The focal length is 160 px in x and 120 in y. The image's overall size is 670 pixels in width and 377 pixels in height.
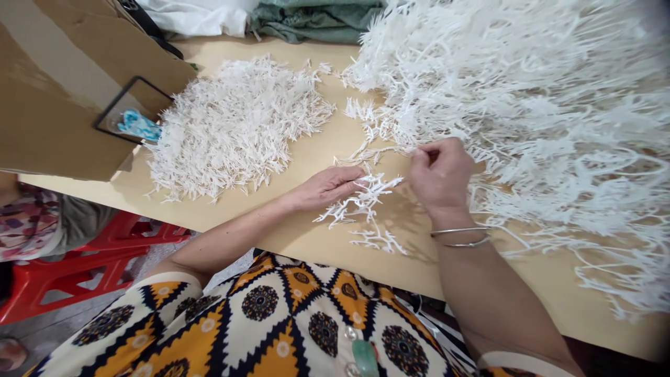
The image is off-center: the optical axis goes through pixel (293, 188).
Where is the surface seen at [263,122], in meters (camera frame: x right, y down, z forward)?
(-0.056, -0.166, 0.310)

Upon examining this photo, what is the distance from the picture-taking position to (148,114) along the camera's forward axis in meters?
0.352

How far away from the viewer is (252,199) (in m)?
0.319

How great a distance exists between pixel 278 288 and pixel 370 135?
34.7 cm

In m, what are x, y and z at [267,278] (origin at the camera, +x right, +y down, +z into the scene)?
(-0.032, 0.149, 0.206)

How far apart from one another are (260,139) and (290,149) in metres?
0.062

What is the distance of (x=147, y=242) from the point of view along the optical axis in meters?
0.840

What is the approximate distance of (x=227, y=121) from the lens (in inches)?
12.56

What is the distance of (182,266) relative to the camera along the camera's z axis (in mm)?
246

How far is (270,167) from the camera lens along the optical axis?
0.319 m

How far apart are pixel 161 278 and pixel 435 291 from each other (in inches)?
15.58

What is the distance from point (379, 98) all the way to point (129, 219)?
1129 millimetres

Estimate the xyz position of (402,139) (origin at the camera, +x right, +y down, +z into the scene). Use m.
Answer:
(0.196, -0.117, 0.295)

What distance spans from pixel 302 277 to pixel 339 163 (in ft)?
0.820

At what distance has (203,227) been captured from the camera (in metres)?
0.320

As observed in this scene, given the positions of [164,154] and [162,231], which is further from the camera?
[162,231]

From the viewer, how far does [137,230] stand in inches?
45.65

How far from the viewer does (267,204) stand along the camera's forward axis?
0.269m

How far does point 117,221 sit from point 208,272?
0.785 metres
